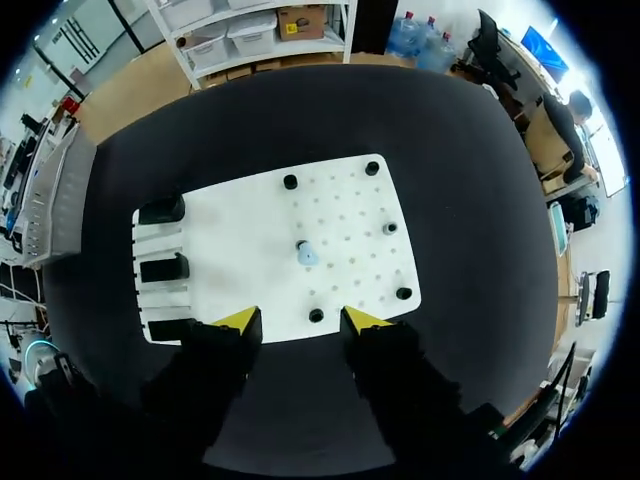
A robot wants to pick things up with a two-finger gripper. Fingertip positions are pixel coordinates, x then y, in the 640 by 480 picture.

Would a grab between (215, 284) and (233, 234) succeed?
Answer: No

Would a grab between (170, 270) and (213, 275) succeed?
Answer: Yes

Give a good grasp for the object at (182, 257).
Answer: [[184, 290], [199, 243]]

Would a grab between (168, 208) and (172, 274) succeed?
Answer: No

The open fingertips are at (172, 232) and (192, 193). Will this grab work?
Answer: Yes

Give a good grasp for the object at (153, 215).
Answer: [[166, 234], [169, 192]]

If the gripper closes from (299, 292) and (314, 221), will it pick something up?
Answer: Yes

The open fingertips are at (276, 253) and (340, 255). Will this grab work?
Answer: Yes

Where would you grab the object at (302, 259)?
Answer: [[287, 259], [329, 252]]

